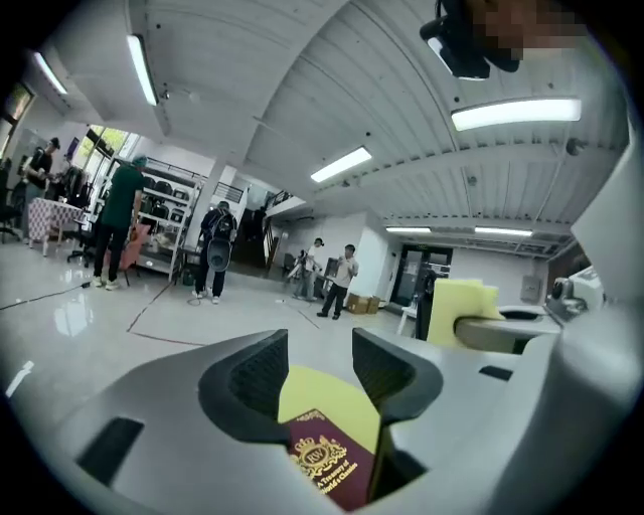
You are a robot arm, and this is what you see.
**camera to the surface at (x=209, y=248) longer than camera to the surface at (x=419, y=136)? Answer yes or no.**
yes

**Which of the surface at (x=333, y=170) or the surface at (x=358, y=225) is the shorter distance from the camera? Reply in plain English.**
For the surface at (x=333, y=170) versus the surface at (x=358, y=225), closer to the camera is the surface at (x=333, y=170).

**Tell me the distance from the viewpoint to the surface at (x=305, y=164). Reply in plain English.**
From the lens, the surface at (x=305, y=164) is about 2.71 meters away.

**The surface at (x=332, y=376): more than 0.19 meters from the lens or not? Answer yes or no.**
yes

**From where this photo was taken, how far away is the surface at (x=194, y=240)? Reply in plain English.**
The surface at (x=194, y=240) sits 2.52 meters from the camera.

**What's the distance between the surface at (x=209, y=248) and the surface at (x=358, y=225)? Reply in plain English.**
Measured in 3D, the distance from the surface at (x=209, y=248) to the surface at (x=358, y=225) is 3.49 meters.

